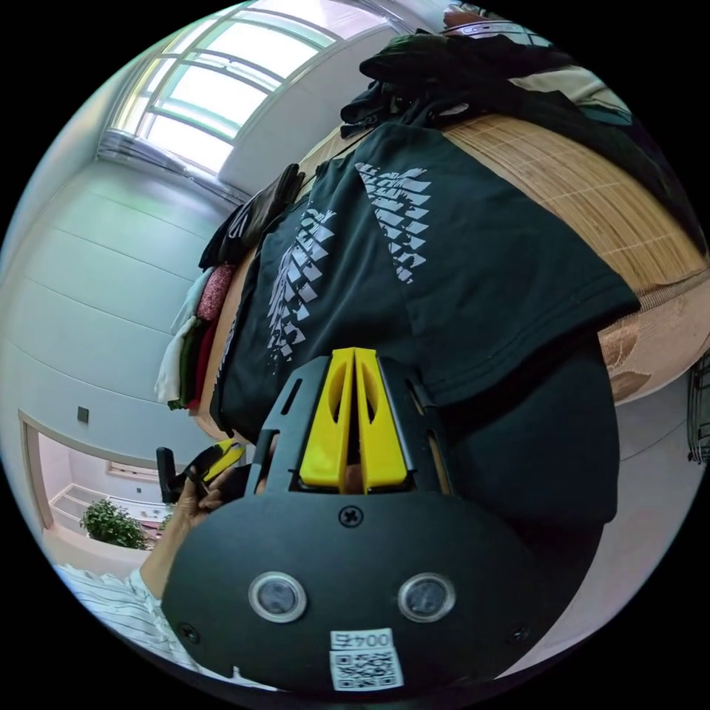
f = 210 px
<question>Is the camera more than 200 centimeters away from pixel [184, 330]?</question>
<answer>nope</answer>
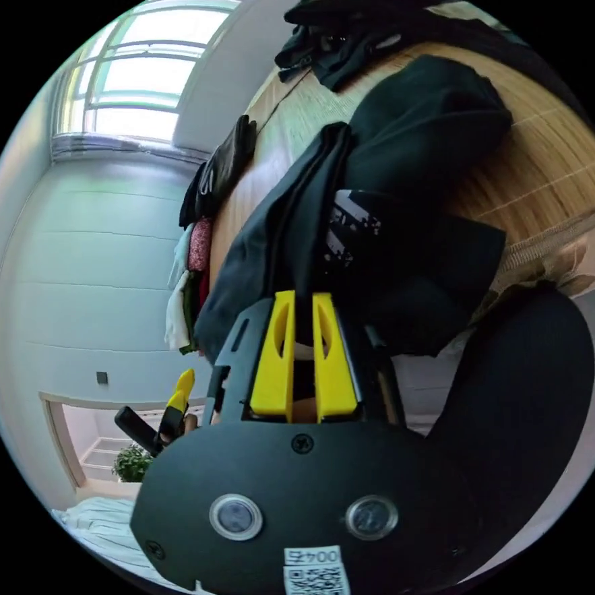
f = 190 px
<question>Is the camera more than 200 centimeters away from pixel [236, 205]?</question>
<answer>nope</answer>
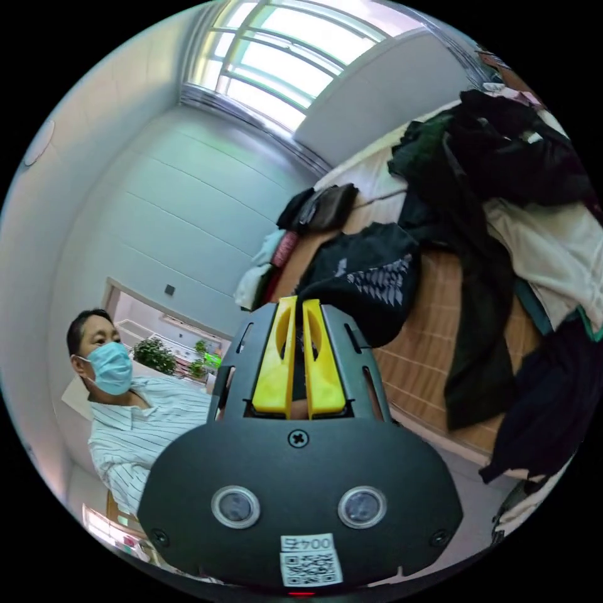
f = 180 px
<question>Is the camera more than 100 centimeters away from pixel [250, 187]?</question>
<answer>yep</answer>
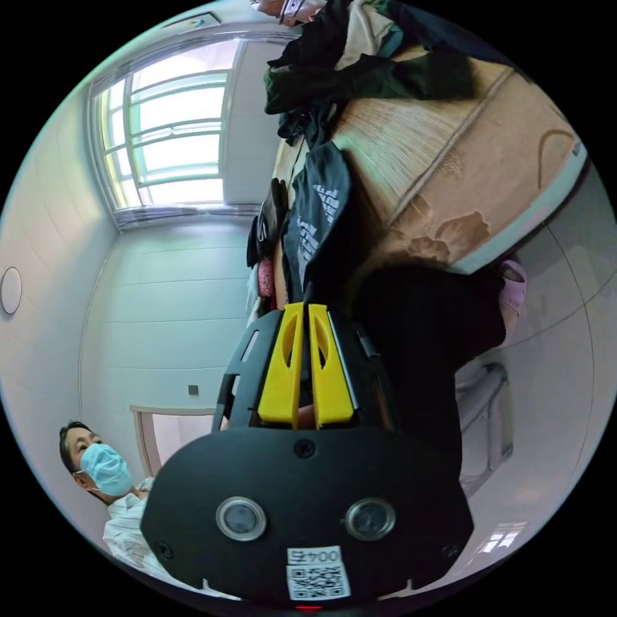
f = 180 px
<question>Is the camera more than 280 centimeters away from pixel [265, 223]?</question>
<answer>nope</answer>
